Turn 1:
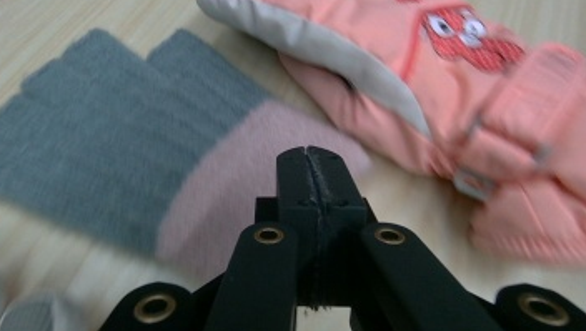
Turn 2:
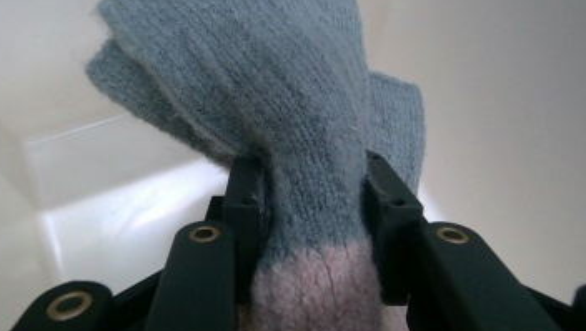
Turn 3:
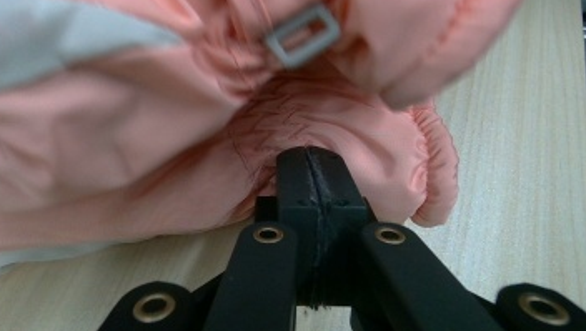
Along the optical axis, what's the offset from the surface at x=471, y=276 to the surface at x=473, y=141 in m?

0.023

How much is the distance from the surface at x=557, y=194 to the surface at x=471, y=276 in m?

0.053

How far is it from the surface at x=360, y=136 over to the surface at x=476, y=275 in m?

0.077

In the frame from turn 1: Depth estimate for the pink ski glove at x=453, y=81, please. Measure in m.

0.142

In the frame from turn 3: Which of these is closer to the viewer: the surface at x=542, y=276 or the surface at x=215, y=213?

surface at x=215, y=213

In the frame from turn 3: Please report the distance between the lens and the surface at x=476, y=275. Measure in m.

0.133

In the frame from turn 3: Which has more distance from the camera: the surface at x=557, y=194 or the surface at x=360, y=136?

surface at x=557, y=194

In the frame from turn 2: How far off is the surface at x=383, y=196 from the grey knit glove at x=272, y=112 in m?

0.034

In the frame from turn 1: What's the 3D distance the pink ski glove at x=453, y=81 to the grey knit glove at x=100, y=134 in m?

0.153

